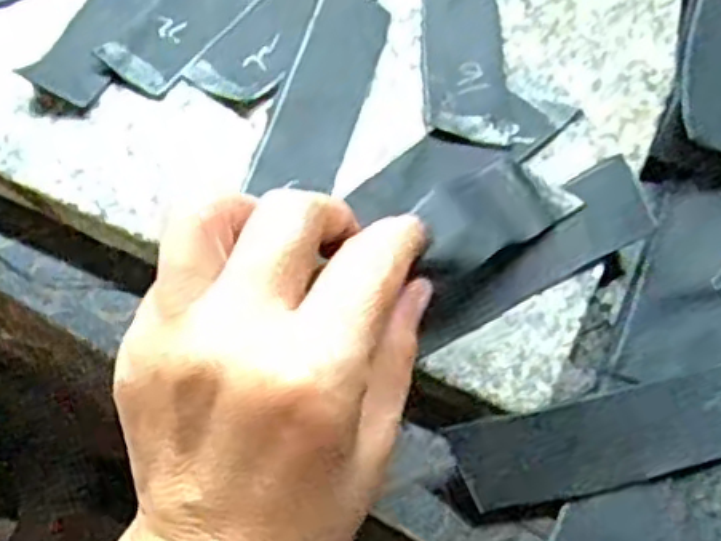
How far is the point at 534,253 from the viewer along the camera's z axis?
12.90 inches

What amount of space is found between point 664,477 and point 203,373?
0.537ft

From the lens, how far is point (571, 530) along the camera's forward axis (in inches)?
12.02

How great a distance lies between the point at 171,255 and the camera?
0.247 meters

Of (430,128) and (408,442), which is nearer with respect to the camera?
(408,442)

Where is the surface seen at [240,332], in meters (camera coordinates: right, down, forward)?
(-0.033, 0.017, 0.241)

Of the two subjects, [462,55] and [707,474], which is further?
[462,55]

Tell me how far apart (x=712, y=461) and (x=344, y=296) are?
0.147m

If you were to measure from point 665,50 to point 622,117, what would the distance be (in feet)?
0.126

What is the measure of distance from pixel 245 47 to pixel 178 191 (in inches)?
2.66

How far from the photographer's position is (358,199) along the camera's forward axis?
0.332 m

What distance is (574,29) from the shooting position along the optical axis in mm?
376

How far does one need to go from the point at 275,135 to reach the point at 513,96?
0.089m

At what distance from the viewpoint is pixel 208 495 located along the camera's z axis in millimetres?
243

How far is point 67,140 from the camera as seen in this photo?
1.064ft

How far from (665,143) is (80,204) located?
0.216m

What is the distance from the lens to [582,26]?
1.236 ft

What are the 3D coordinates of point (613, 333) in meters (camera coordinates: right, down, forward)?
(0.084, 0.022, 0.339)

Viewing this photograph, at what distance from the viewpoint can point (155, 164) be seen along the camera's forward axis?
32.6cm

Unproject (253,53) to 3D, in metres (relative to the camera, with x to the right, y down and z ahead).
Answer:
(-0.042, -0.083, 0.349)
